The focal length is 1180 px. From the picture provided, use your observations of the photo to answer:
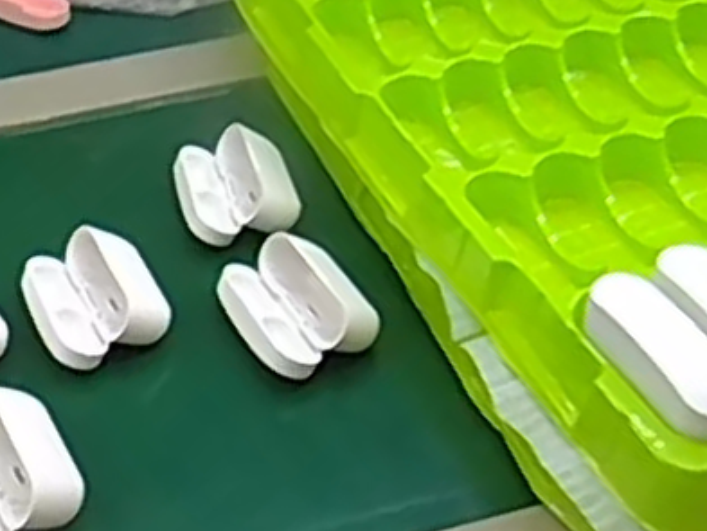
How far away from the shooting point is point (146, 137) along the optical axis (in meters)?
0.599

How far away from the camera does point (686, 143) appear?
512 mm

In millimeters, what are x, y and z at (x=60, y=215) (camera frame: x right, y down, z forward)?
(-147, -25, 574)

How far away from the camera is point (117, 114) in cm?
62.1

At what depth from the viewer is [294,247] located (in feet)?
1.702

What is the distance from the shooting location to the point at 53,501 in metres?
0.425

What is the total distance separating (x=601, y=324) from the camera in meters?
0.408

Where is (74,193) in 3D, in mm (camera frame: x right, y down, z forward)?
(-142, -36, 583)

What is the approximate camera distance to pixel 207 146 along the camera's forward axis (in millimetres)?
587

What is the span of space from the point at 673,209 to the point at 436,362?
11.6 cm

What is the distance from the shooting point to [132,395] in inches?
19.57

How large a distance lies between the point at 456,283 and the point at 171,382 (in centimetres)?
12.8

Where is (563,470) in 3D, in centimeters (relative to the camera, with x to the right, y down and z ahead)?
(6.9, 6.8, 40.9)

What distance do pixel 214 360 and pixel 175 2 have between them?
295mm

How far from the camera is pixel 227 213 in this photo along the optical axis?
0.558 metres

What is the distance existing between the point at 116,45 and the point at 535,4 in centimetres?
25.5
